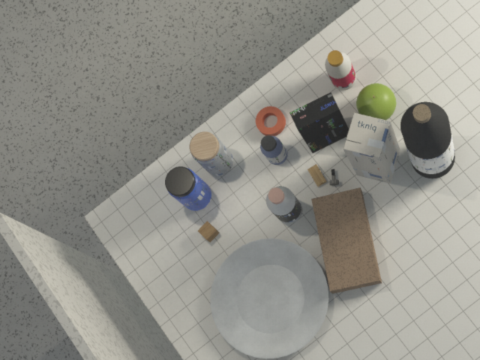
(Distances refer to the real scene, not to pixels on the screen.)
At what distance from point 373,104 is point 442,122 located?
9.85 inches

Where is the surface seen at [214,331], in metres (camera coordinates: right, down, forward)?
(-0.052, 0.306, 2.293)

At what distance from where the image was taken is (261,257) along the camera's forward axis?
229.8 cm

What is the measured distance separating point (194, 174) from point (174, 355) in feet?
2.122

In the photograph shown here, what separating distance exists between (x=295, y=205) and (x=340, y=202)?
0.092 m

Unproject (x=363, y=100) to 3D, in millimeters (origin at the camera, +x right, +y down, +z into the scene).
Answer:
(245, -157, 2265)

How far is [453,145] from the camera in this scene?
7.213 feet

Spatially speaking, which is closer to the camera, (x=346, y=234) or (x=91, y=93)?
(x=346, y=234)

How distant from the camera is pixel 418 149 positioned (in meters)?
2.062

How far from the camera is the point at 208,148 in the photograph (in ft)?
7.377

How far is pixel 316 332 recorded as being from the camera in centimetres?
222.8

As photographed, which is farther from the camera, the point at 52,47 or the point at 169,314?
the point at 52,47

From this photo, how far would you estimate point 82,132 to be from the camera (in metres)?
3.137

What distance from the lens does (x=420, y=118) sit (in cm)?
198.0

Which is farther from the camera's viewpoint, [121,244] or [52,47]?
[52,47]

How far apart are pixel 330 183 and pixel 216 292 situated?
0.318m

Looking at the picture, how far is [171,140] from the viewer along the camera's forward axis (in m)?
3.072

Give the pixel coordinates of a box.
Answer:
[372,148]
